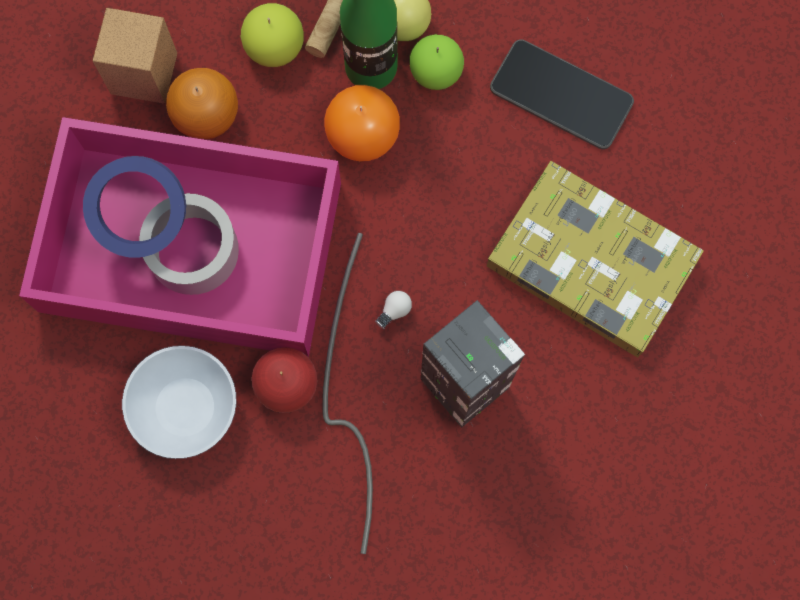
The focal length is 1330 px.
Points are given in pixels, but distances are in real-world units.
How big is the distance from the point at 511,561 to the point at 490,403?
16.7 cm

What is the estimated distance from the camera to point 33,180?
148.9cm

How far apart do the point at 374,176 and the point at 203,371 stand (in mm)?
289

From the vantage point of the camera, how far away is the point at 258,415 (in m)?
1.43

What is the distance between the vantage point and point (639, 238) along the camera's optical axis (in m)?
1.44

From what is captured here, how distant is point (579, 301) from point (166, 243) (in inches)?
17.38

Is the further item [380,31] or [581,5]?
[581,5]

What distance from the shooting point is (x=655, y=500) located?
55.36 inches

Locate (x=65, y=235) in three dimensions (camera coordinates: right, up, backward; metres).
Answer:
(-0.370, 0.071, -1.471)

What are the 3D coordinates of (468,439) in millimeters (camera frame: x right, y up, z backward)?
(73, -149, -1421)

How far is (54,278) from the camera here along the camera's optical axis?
1.46 m

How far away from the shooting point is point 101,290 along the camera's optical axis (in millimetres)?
1456

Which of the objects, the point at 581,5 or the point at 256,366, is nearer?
the point at 256,366

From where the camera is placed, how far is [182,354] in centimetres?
141.2

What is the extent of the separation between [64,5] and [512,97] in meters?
0.53

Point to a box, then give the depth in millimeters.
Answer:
(469, 363), 1248 millimeters

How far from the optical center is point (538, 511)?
140.3 cm

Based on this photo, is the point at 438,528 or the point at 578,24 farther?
the point at 578,24
